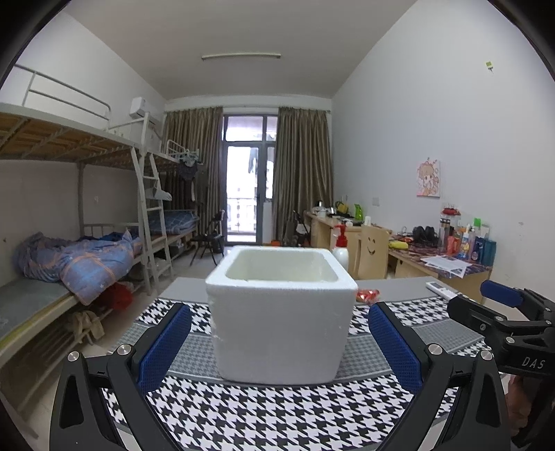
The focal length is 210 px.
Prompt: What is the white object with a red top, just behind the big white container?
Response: a bottle

Prompt: Are the camera and the spot at (273,250) separated by more than 2.1 ft? Answer yes or no.
Response: no

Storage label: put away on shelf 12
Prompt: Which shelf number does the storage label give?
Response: shelf 12

Prompt: Can you tell if the houndstooth cloth near (263,419) is closer to the camera than the spot at (280,111)? Answer yes or no.
Response: yes

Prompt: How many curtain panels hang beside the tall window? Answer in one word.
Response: Two

Prompt: So how far away from us is the spot at (361,213) in this picture in feet?
Response: That's 8.7 ft.

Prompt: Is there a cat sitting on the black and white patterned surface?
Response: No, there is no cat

Prompt: how far the houndstooth cloth near (263,419) from the spot at (280,111)
Report lengths in feet.
Response: approx 14.2 ft

